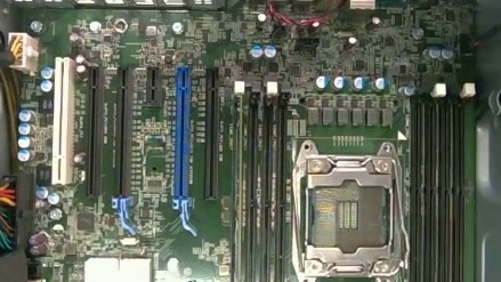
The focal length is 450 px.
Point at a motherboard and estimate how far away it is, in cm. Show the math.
Pixel: (240, 152)
Edge pixels: (38, 189), (472, 173)
Span in the image = √((472 - 38)² + (189 - 173)²) = 434 px
True span ≈ 30.5 cm
Distance from the camera = focal length · true span / span in the image = 450 · 30.5 / 434 = 31.6 cm
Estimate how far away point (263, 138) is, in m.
0.316
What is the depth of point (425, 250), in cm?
31.3
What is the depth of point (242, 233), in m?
0.313
